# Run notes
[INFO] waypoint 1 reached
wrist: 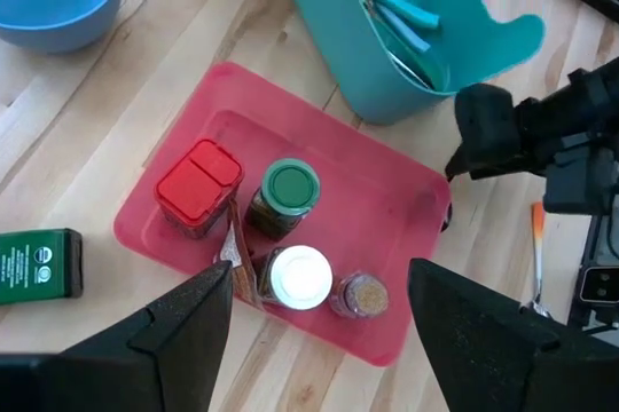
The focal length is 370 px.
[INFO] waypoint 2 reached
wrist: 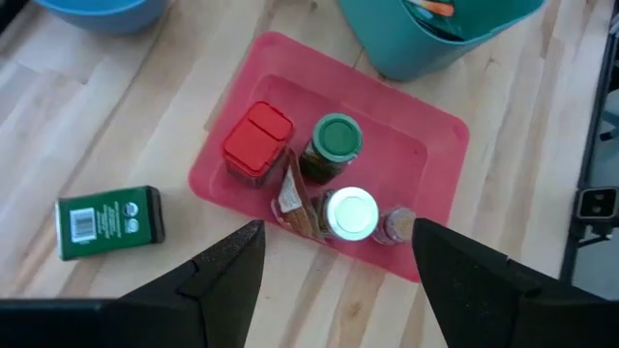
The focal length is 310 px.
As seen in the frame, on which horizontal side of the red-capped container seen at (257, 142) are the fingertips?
right

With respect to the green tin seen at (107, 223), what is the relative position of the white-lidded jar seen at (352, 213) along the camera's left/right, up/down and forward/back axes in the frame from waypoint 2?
8.9 inches to the right / 0.5 inches up / 1.3 inches back

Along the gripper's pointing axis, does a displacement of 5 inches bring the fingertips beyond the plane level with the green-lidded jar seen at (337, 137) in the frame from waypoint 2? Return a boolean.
false

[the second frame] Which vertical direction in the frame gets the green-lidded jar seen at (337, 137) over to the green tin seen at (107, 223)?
down

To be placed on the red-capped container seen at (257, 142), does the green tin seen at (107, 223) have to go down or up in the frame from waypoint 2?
up

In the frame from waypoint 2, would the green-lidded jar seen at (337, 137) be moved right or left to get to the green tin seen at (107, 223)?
left

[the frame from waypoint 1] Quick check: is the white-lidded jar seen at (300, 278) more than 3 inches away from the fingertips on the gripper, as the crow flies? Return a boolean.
true

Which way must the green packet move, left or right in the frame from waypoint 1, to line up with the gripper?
right

